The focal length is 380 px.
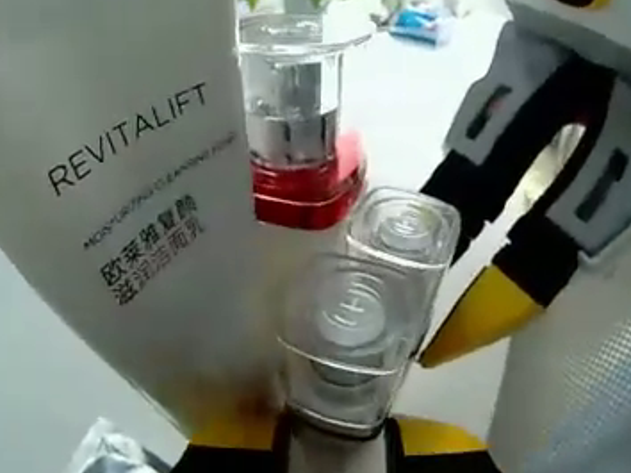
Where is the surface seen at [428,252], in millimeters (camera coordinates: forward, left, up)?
(89, -27, -4)

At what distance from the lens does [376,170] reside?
0.34m

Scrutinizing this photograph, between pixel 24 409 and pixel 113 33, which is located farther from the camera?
pixel 24 409

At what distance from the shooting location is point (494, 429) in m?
0.16

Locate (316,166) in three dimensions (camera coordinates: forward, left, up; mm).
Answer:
(96, 0, 18)

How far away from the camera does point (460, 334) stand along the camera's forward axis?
116mm

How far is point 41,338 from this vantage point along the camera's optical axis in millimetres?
198

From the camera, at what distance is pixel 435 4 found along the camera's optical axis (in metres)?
1.22

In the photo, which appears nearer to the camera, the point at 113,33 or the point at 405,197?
the point at 113,33

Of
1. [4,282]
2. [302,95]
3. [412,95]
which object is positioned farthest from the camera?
[412,95]

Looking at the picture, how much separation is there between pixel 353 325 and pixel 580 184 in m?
0.08

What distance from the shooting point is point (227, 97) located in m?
0.07

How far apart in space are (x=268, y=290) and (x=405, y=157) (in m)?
0.29

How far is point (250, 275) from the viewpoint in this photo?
0.09m

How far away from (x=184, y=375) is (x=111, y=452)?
0.13 meters

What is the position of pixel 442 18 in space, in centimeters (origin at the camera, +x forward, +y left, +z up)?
(74.9, -29.4, 51.4)

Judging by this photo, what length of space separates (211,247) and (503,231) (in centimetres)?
26.5

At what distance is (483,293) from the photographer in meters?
0.11

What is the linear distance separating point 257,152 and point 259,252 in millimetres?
25

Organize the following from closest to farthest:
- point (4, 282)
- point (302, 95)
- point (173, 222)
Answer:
1. point (173, 222)
2. point (302, 95)
3. point (4, 282)

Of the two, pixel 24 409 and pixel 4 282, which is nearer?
pixel 24 409

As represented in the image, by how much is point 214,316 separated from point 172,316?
0.01 metres

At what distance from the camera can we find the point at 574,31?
0.09 m
